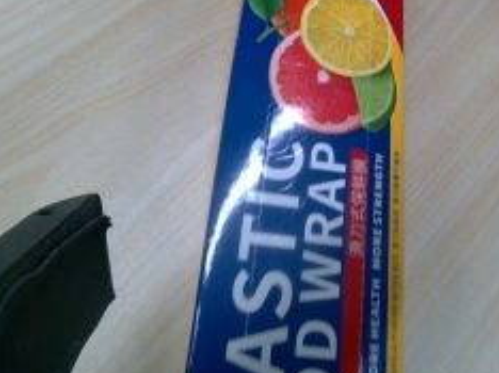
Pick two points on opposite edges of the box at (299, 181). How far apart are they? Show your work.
Actual span: about 4.9 cm
Endpoints: (216, 181), (401, 181)
Apparent span = 401 - 216 = 185 px
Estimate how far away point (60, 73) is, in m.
0.172
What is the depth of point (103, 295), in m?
0.087
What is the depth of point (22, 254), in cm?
6.7
